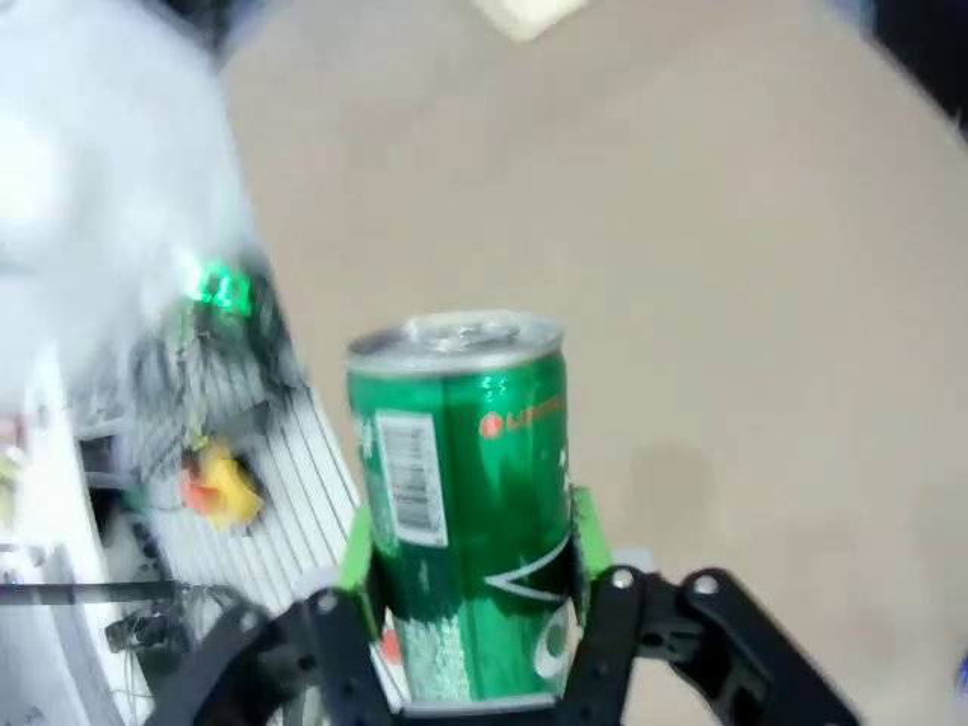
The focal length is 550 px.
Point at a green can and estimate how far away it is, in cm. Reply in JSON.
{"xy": [459, 404], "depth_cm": 12.2}
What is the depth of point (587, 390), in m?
0.409
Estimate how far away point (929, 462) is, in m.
0.258
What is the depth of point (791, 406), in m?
0.320
